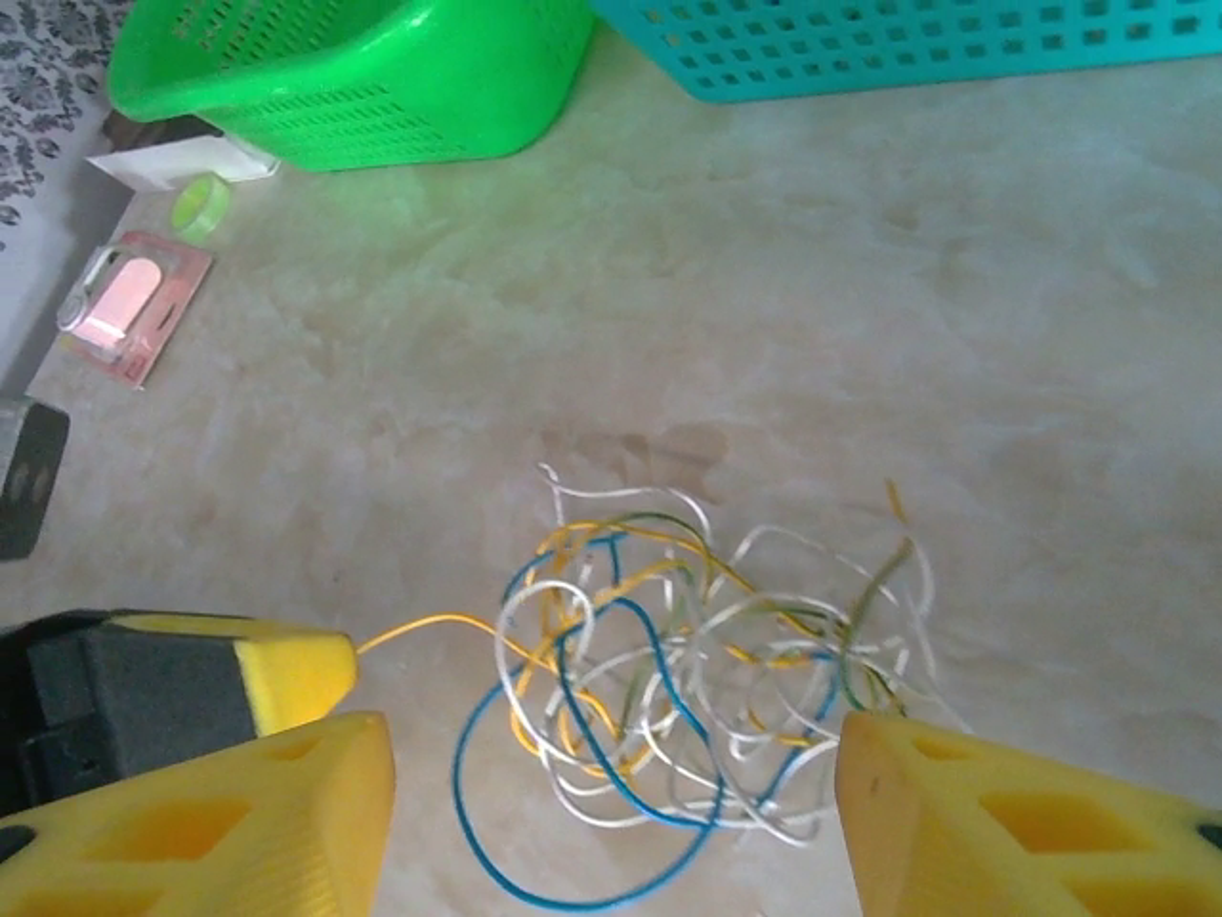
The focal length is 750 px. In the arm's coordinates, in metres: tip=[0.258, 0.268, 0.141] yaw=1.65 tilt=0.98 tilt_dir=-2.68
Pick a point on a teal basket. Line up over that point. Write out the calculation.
Teal basket: pixel (728, 48)
Going straight down, the gripper lands at: (853, 779)
Gap right in the picture ≈ -0.002 m
Gap up in the picture ≈ 0.232 m
Picture right, in the arm's axes = (cos(yaw), sin(yaw)) = (cos(1.65), sin(1.65)) = (-0.079, 0.997)
Picture up, in the arm's axes = (-sin(yaw), cos(yaw)) = (-0.997, -0.079)
Move = gap right · picture right + gap up · picture up = -0.002 · (-0.079, 0.997) + 0.232 · (-0.997, -0.079) = (-0.231, -0.020) m
Goal = tip + move = (0.258, 0.268) + (-0.231, -0.020) = (0.027, 0.248) m
Length of the move = √((-0.231)² + (-0.020)²) = 0.232 m
Lined up already (within 0.02 m)? 0.232 ≥ 0.02, so no
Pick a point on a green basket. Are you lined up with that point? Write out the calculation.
Green basket: pixel (333, 85)
Going straight down, the gripper lands at: (853, 779)
Gap right in the picture ≈ -0.138 m
Gap up in the picture ≈ 0.239 m
Picture right, in the arm's axes = (cos(yaw), sin(yaw)) = (cos(1.65), sin(1.65)) = (-0.079, 0.997)
Picture up, in the arm's axes = (-sin(yaw), cos(yaw)) = (-0.997, -0.079)
Move = gap right · picture right + gap up · picture up = -0.138 · (-0.079, 0.997) + 0.239 · (-0.997, -0.079) = (-0.227, -0.156) m
Goal = tip + move = (0.258, 0.268) + (-0.227, -0.156) = (0.031, 0.112) m
Length of the move = √((-0.227)² + (-0.156)²) = 0.275 m
Lined up (within 0.02 m)? 0.275 ≥ 0.02, so no
